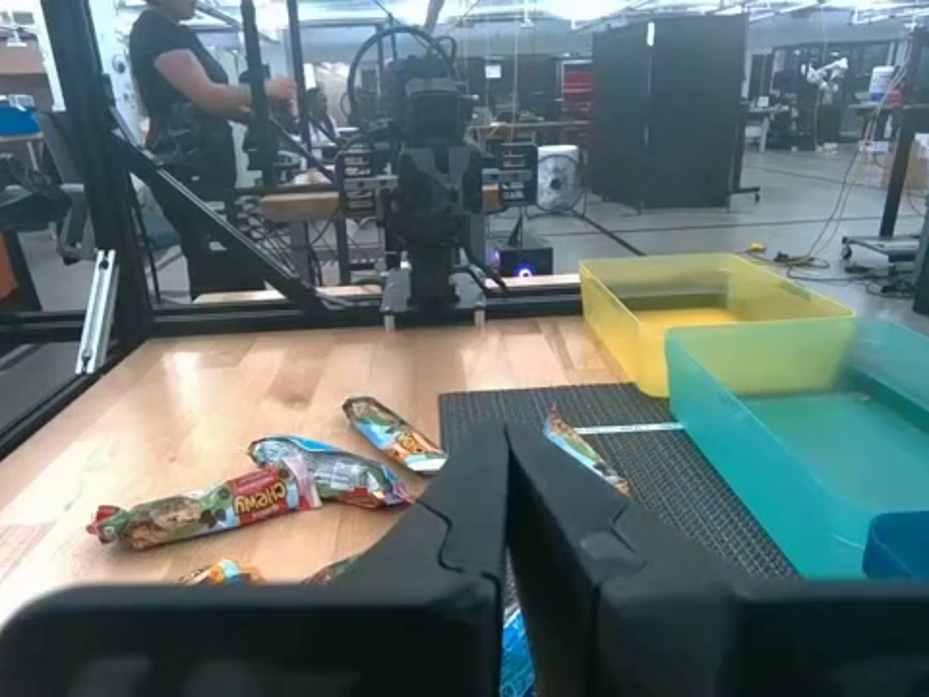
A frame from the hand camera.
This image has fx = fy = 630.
If a rail moved the gripper sideways until it reached the white strip located at (672, 424), would it carry the gripper right or left in the camera image?
Right

To separate the white strip located at (672, 424) from the gripper, is it good advice to move the white strip located at (672, 424) toward the camera image's left?
No

